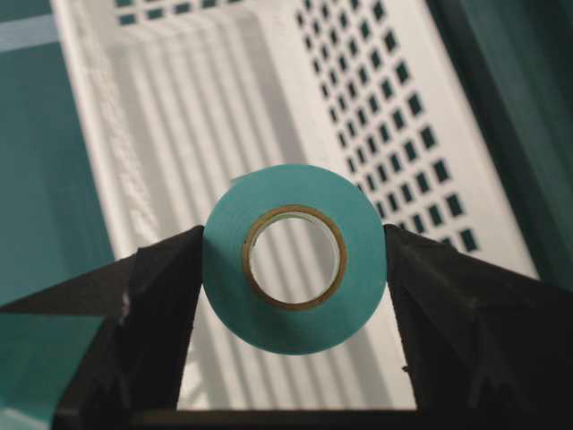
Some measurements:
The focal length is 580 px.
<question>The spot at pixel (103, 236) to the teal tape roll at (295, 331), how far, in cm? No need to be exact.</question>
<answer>Straight line: 20 cm.</answer>
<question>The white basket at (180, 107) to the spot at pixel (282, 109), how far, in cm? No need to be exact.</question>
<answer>Straight line: 6 cm.</answer>
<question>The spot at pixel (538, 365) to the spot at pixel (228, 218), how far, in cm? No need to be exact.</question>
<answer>Straight line: 9 cm.</answer>
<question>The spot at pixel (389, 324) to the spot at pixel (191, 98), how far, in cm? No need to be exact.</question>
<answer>Straight line: 17 cm.</answer>
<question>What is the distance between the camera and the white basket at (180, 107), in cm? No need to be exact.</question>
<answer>Somewhere near 34 cm.</answer>
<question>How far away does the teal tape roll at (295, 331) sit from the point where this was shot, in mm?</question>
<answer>147 mm or so.</answer>
